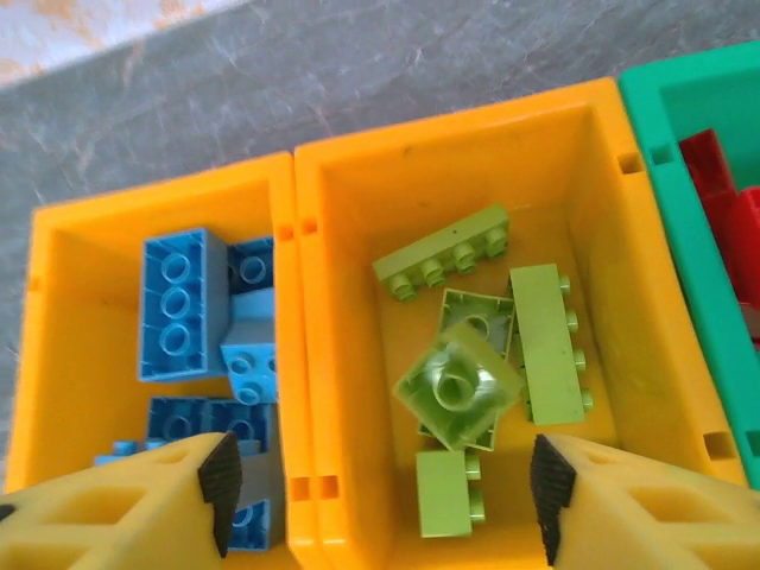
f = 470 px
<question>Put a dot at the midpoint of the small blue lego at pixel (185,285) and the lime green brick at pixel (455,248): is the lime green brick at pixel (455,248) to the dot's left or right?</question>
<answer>Right</answer>
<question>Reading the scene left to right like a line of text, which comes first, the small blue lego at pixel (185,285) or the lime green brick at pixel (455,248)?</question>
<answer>The small blue lego</answer>
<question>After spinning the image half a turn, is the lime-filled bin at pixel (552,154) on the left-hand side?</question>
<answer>Yes</answer>
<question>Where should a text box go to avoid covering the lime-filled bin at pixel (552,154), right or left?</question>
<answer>Left</answer>
